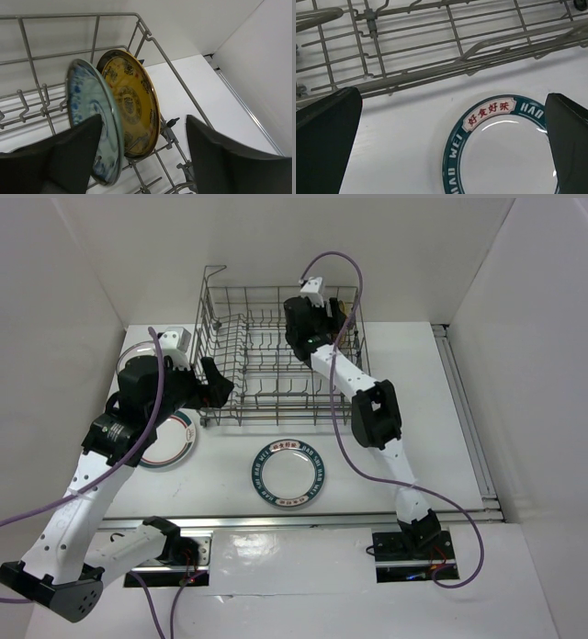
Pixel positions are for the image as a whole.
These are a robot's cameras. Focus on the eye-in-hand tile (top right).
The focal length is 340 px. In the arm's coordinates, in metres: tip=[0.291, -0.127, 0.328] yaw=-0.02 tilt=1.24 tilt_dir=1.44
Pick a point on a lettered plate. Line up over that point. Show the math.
Lettered plate: at (504, 169)
Spot straight below the gripper: (382, 151)
Error right in the picture ≈ 0.164 m
Error up in the picture ≈ -0.020 m
Picture right, in the arm's axes = (cos(yaw), sin(yaw)) = (cos(-0.02), sin(-0.02)) = (1.000, -0.020)
Picture up, in the arm's axes = (-sin(yaw), cos(yaw)) = (0.020, 1.000)
Move = error right · picture right + error up · picture up = 0.164 · (1.000, -0.020) + (-0.020) · (0.020, 1.000) = (0.164, -0.023) m
Goal = tip + move = (0.291, -0.127) + (0.164, -0.023) = (0.455, -0.150) m
Length of the move = √(0.164² + (-0.023)²) = 0.166 m
Lined up to begin with (within 0.02 m)? 0.166 ≥ 0.02, so no
